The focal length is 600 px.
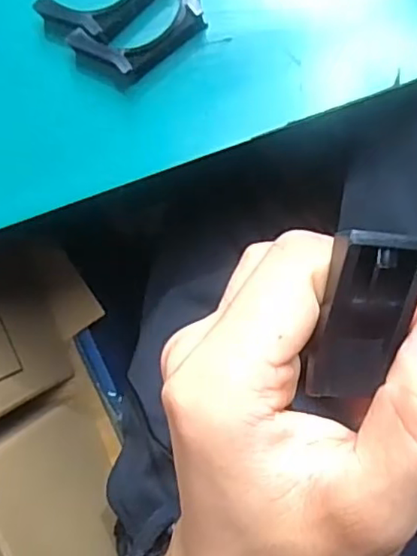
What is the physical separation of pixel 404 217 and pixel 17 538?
16.45 inches

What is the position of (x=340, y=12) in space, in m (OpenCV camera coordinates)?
(0.084, -0.168, 0.380)

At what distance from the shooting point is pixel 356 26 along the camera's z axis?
37.8 centimetres

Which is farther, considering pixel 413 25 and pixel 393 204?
pixel 393 204

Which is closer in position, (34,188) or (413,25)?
(413,25)

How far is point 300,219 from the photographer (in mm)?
536

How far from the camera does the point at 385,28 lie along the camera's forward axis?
374mm

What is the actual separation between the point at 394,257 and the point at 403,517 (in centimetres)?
5.9

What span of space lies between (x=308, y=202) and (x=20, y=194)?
250 mm

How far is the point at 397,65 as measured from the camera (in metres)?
0.371

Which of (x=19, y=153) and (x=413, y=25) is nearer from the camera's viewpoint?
(x=413, y=25)

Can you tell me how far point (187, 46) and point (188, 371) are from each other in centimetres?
30.0

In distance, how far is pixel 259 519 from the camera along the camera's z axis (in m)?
0.144

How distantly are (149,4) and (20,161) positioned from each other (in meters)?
0.131

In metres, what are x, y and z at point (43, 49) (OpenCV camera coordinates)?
(-0.106, -0.148, 0.401)

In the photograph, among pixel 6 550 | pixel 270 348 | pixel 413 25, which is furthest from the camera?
pixel 6 550

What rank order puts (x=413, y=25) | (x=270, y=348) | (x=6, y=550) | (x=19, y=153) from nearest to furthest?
1. (x=270, y=348)
2. (x=413, y=25)
3. (x=19, y=153)
4. (x=6, y=550)

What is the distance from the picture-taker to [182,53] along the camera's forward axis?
15.38 inches

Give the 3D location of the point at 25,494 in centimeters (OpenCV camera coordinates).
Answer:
(-16.3, 19.3, 54.0)

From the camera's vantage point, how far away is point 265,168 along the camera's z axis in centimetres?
52.5

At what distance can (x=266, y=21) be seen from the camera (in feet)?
1.263

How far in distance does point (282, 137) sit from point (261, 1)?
0.147m

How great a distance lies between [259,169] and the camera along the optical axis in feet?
1.721
